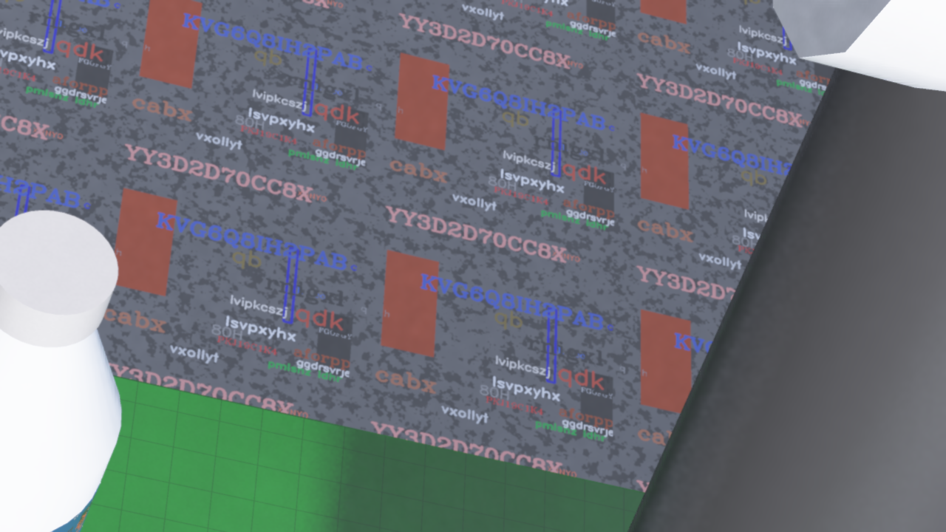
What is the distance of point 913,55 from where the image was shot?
1.730 feet

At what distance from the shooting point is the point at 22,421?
0.719 metres

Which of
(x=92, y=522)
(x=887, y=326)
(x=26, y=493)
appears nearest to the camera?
(x=887, y=326)

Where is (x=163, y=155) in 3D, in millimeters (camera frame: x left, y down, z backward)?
(200, -71, -1974)

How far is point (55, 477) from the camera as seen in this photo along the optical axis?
73.1 centimetres

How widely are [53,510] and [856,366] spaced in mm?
242

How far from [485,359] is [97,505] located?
3.511 feet

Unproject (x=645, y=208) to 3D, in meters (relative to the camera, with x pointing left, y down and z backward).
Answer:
(-0.118, -0.039, -2.081)

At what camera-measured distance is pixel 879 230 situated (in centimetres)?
56.9

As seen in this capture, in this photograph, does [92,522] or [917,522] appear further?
[92,522]

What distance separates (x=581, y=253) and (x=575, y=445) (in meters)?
0.159

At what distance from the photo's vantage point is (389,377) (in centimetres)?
192.2

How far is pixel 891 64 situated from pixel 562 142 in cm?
156.4

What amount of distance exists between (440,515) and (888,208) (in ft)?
1.256

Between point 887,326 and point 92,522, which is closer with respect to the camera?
point 887,326

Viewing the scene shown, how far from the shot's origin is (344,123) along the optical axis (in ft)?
6.696

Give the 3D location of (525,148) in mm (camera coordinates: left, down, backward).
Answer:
(-36, -80, -2079)

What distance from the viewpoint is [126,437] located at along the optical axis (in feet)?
2.986

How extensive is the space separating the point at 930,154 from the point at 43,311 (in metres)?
0.229

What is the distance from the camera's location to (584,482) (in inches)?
37.59

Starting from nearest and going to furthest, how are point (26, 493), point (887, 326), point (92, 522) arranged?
1. point (887, 326)
2. point (26, 493)
3. point (92, 522)

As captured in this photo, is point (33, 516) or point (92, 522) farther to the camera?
point (92, 522)

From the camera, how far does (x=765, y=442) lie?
1.966 feet
